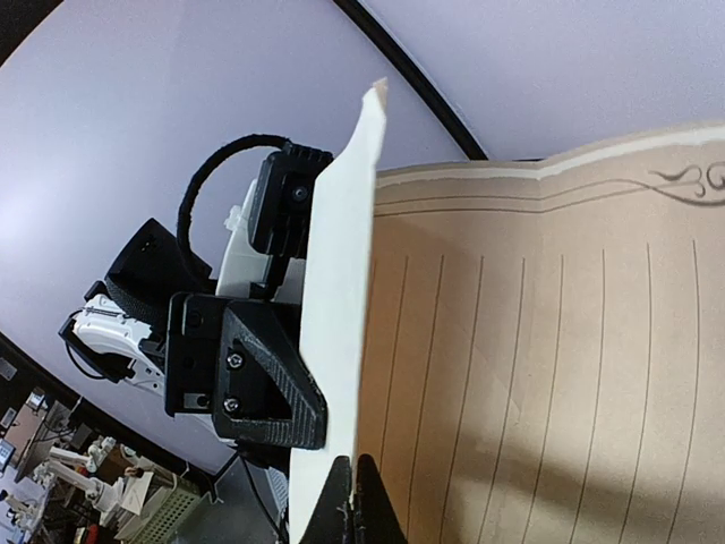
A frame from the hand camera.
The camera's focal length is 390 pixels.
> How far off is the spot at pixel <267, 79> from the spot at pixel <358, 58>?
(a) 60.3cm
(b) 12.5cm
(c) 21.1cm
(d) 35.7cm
(c) 21.1cm
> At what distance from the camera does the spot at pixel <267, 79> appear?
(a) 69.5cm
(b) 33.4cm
(a) 69.5cm
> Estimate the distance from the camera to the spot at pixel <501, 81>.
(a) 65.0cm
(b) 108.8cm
(a) 65.0cm
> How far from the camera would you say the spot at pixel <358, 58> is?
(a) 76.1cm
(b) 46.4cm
(a) 76.1cm
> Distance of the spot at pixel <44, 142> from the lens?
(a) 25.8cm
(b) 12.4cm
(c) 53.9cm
(c) 53.9cm
